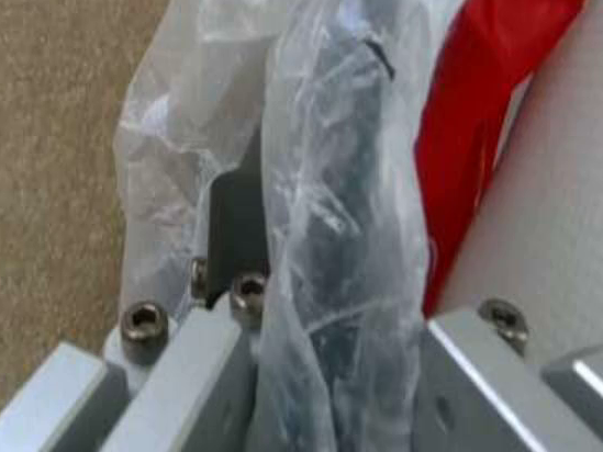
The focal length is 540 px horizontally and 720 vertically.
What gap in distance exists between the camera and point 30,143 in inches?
12.54

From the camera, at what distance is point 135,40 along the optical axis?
366mm

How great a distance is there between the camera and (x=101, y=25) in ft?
1.17

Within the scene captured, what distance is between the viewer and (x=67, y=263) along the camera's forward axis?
1.026 ft

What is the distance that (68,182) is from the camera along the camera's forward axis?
0.32 meters

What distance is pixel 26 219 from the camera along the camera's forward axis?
1.009 feet

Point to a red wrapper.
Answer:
(477, 98)

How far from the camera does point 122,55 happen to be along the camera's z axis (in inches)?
14.14
